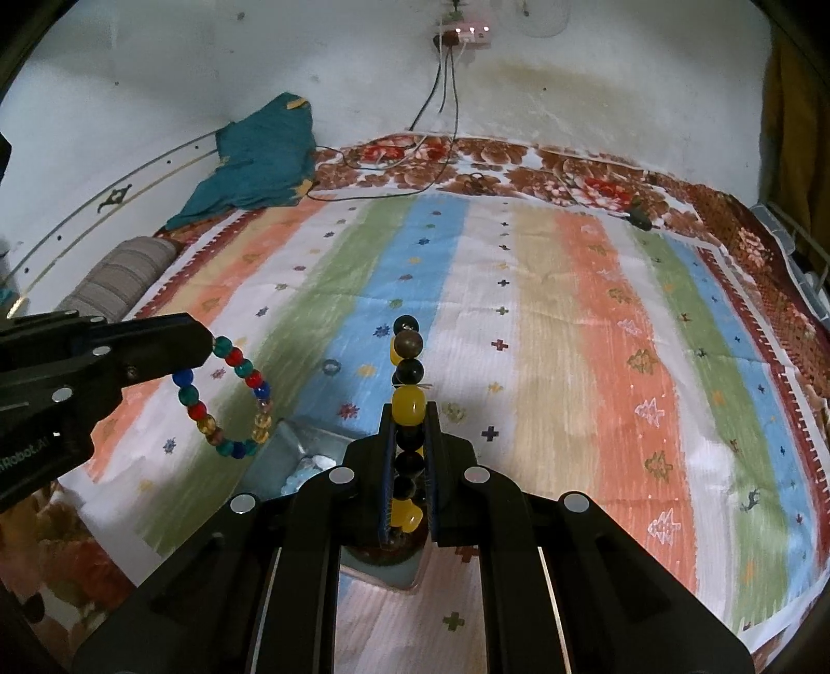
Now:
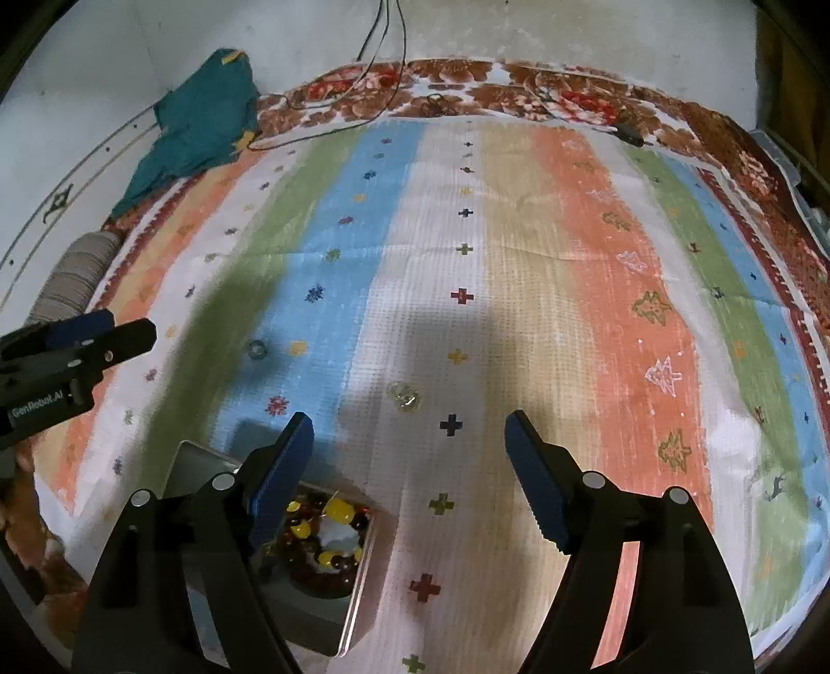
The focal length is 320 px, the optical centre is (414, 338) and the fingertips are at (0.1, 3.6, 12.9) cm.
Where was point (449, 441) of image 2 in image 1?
[488, 445]
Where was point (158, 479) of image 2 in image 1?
[222, 462]
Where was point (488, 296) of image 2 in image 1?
[519, 347]
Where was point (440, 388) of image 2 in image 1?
[482, 408]
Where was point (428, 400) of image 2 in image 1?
[472, 416]
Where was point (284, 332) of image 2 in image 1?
[354, 357]
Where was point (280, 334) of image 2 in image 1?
[351, 358]
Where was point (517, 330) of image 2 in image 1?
[539, 373]
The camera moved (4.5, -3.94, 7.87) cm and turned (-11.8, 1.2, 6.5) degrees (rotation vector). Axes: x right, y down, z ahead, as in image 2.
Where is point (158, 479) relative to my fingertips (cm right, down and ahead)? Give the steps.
Same point in image 1: (222, 462)
Lens distortion: too large to triangulate
Estimated depth ≈ 20.0 cm
Right of the camera ≈ -23.5 cm
Down from the camera ≈ 13.0 cm
From the fingertips = (right, down, depth) − fingertips = (-23.5, 13.0, 20.0) − (0.1, 3.6, 12.9) = (-23.6, 9.4, 7.1) cm
Between the fingers? no
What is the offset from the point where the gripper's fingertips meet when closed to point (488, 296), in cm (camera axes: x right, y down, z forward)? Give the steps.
Same point in image 1: (519, 347)
Lens distortion: small
Without the rotation = (519, 347) rotated by (11.8, -1.2, -6.5) degrees = (510, 269)
Disparity in y = 269 − 296 = -27 px
Pixels from centre = 269 − 338 = -69 px
Depth = (focal length × move down − pixels from centre × move ahead) ÷ disparity = (320 × (-3.94) − (-69) × 7.87) ÷ (-27) = (-1260.8 − (-543.03)) ÷ (-27) = -717.77 ÷ (-27) = 26.6 cm
Right of the camera ≈ 6.3 cm
Down from the camera ≈ -3.6 cm
From the fingertips = (right, down, depth) − fingertips = (6.3, -3.6, 26.6) − (0.1, 3.6, 12.9) = (6.2, -7.2, 13.7) cm
Between the fingers? no
